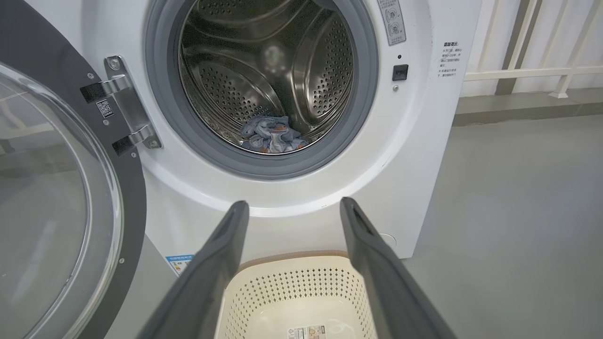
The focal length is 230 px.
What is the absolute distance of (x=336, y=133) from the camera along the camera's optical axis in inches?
14.55

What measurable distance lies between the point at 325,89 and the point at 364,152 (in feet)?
0.916

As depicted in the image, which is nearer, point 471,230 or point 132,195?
point 132,195

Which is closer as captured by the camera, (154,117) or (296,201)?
(154,117)

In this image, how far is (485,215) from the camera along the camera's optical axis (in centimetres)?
64.2

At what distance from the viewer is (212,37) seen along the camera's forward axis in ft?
1.814

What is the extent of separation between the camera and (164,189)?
14.86 inches

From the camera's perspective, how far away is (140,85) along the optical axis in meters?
0.296

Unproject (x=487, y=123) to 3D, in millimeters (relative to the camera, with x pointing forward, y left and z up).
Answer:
(1104, -933, 201)

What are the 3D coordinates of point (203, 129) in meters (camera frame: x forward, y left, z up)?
(0.371, 0.154, 0.055)

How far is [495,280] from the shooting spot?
0.488m

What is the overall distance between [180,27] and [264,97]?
1.172 feet

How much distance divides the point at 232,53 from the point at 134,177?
0.408m

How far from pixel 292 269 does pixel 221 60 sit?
0.523 meters

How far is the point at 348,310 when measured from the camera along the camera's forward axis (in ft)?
1.562

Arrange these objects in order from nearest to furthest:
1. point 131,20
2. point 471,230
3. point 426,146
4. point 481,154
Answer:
point 131,20
point 426,146
point 471,230
point 481,154

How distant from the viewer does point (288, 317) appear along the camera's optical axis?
48.0 cm

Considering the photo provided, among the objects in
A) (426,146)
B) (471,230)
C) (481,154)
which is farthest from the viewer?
(481,154)

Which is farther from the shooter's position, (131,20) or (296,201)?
(296,201)

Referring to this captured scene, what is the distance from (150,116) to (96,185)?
0.458ft

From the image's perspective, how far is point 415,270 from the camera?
530 mm

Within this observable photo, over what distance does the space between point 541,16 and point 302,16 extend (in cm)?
115.7

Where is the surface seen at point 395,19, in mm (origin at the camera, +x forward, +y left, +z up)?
(278, -120, 180)
